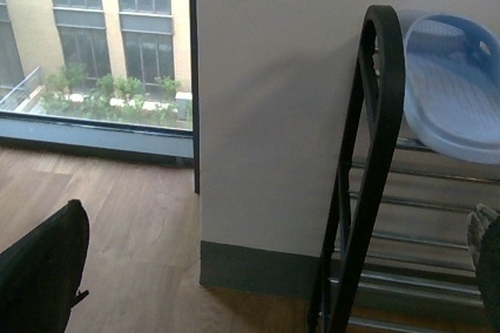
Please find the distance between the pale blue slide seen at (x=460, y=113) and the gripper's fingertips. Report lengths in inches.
Around 12.3 inches, I'd say.

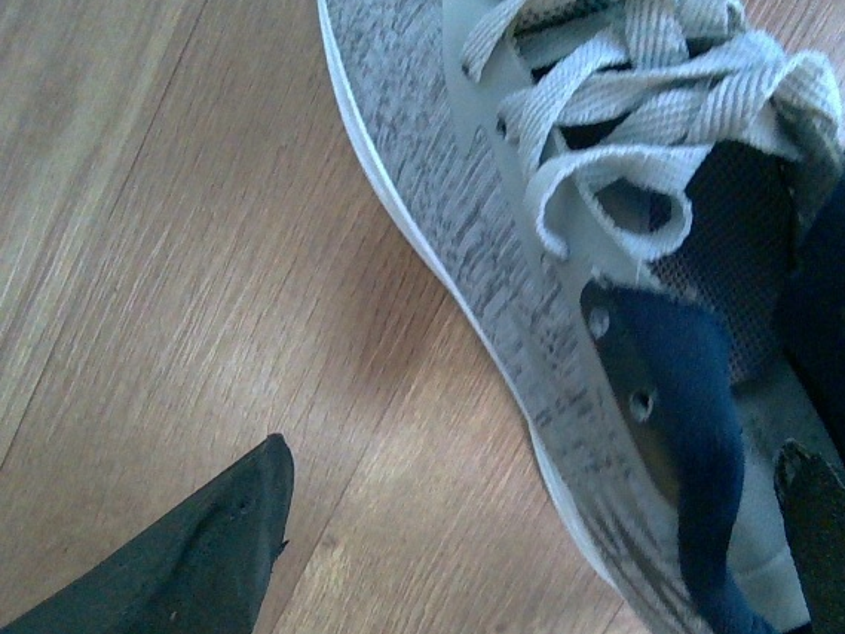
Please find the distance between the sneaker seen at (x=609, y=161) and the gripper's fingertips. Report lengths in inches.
Around 2.0 inches, I'd say.

